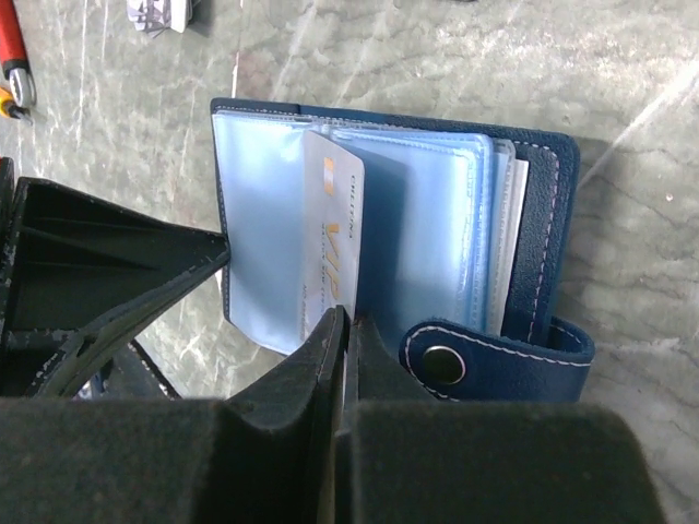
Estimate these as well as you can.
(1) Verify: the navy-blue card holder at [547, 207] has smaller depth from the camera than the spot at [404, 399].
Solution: No
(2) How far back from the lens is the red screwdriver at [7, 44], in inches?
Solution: 15.2 inches
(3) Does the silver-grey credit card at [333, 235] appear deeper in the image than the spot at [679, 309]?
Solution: Yes
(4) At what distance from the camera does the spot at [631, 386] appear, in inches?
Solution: 4.3 inches
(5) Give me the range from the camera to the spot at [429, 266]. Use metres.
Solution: 0.129 metres
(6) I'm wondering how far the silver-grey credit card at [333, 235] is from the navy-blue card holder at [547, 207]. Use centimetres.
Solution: 6.8 centimetres
